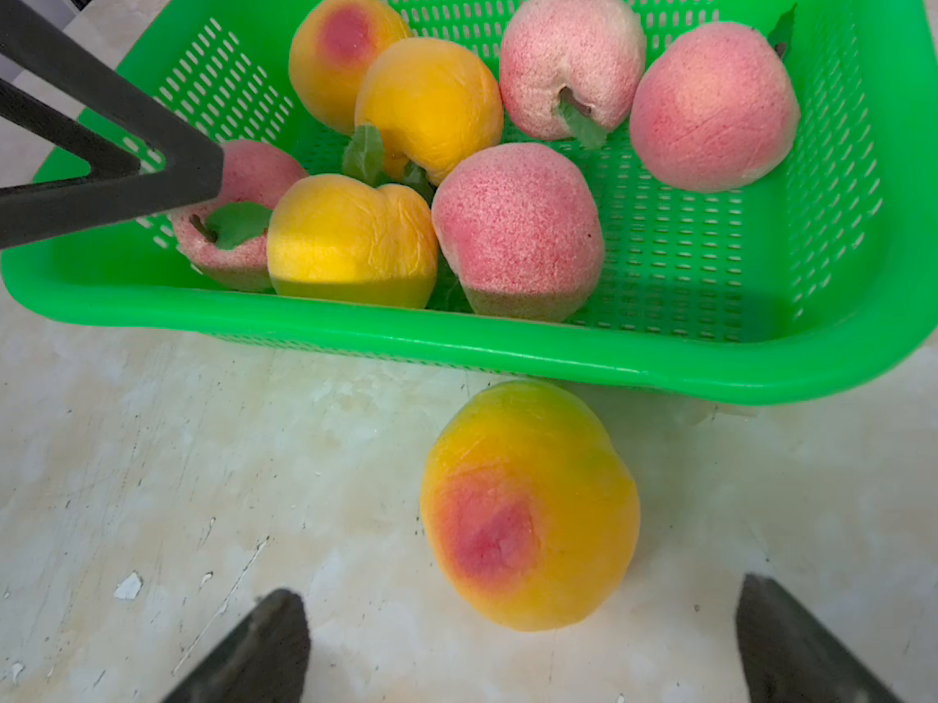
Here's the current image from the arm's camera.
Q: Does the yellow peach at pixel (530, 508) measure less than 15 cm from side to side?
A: yes
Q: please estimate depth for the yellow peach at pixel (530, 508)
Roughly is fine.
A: The yellow peach at pixel (530, 508) sits about 17 cm away.
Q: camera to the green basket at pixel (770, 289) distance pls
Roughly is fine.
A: Depth: 26 cm.
